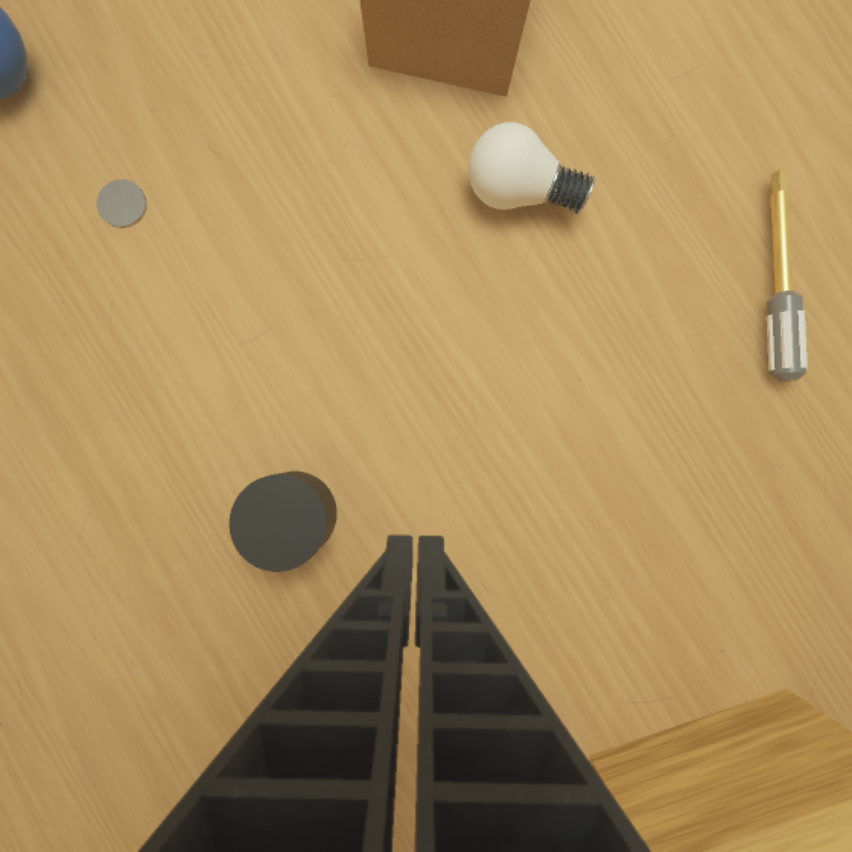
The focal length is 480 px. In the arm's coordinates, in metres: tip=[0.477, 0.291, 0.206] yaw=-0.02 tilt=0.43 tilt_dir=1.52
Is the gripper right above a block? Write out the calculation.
Block: pixel (738, 781)
Where the gripper would land: (418, 492)
Offset right in the image ≈ 0.122 m
Offset up in the image ≈ -0.102 m
Image right, in the arm's axes = (cos(yaw), sin(yaw)) = (cos(-0.02), sin(-0.02)) = (1.000, -0.020)
Image up, in the arm's axes = (-sin(yaw), cos(yaw)) = (0.020, 1.000)
Move = offset right × image right + offset up × image up = 0.122 × (1.000, -0.020) + (-0.102) × (0.020, 1.000) = (0.120, -0.104) m
Target = tip + move = (0.477, 0.291) + (0.120, -0.104) = (0.597, 0.187) m
Length of the move = √(0.120² + (-0.104)²) = 0.159 m
Lined up (within 0.02 m)? 0.159 ≥ 0.02, so no
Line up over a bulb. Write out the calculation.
Bulb: pixel (524, 172)
Where the gripper would land: (418, 492)
Offset right in the image ≈ 0.041 m
Offset up in the image ≈ 0.134 m
Image right, in the arm's axes = (cos(yaw), sin(yaw)) = (cos(-0.02), sin(-0.02)) = (1.000, -0.020)
Image up, in the arm's axes = (-sin(yaw), cos(yaw)) = (0.020, 1.000)
Move = offset right × image right + offset up × image up = 0.041 × (1.000, -0.020) + 0.134 × (0.020, 1.000) = (0.044, 0.133) m
Target = tip + move = (0.477, 0.291) + (0.044, 0.133) = (0.521, 0.424) m
Length of the move = √(0.044² + 0.133²) = 0.140 m
Lined up before the move (within 0.02 m)? 0.140 ≥ 0.02, so no
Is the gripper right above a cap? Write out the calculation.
Cap: pixel (282, 521)
Where the gripper would land: (418, 492)
Offset right in the image ≈ -0.055 m
Offset up in the image ≈ -0.009 m
Image right, in the arm's axes = (cos(yaw), sin(yaw)) = (cos(-0.02), sin(-0.02)) = (1.000, -0.020)
Image up, in the arm's axes = (-sin(yaw), cos(yaw)) = (0.020, 1.000)
Move = offset right × image right + offset up × image up = -0.055 × (1.000, -0.020) + (-0.009) × (0.020, 1.000) = (-0.055, -0.008) m
Target = tip + move = (0.477, 0.291) + (-0.055, -0.008) = (0.422, 0.283) m
Length of the move = √((-0.055)² + (-0.008)²) = 0.056 m
Lined up (within 0.02 m)? 0.056 ≥ 0.02, so no
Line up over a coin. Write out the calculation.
Coin: pixel (122, 203)
Where the gripper would land: (418, 492)
Offset right in the image ≈ -0.140 m
Offset up in the image ≈ 0.131 m
Image right, in the arm's axes = (cos(yaw), sin(yaw)) = (cos(-0.02), sin(-0.02)) = (1.000, -0.020)
Image up, in the arm's axes = (-sin(yaw), cos(yaw)) = (0.020, 1.000)
Move = offset right × image right + offset up × image up = -0.140 × (1.000, -0.020) + 0.131 × (0.020, 1.000) = (-0.137, 0.134) m
Target = tip + move = (0.477, 0.291) + (-0.137, 0.134) = (0.340, 0.425) m
Length of the move = √((-0.137)² + 0.134²) = 0.192 m
Lined up before the move (within 0.02 m)? 0.192 ≥ 0.02, so no
